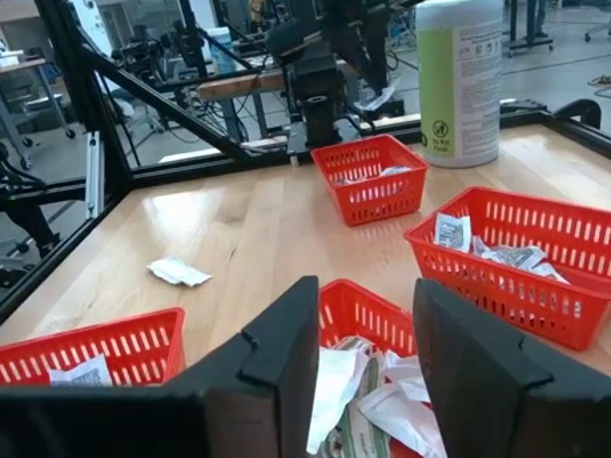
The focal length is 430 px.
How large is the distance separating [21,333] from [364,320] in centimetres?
33.9

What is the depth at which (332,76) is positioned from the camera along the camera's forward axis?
0.667m

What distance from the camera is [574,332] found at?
0.279 metres

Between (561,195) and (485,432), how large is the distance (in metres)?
0.484

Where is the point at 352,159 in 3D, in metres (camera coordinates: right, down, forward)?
(0.065, -0.096, 0.596)

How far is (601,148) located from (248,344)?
0.640 metres

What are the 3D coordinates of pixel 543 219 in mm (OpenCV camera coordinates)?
(206, -9, 364)

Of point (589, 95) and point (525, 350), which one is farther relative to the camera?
point (589, 95)

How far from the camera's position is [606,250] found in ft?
1.079

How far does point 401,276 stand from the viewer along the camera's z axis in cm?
39.5

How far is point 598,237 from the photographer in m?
0.332

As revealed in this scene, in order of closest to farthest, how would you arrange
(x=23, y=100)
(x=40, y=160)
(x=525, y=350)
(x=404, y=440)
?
(x=525, y=350)
(x=404, y=440)
(x=40, y=160)
(x=23, y=100)

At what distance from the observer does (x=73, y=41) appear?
0.668 meters

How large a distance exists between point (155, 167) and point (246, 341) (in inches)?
30.24

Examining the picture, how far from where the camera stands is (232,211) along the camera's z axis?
60.7 cm

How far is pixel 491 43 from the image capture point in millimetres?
526

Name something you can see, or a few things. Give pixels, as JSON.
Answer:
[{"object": "white lid", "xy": [459, 11]}]

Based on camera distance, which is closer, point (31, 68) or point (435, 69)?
point (435, 69)
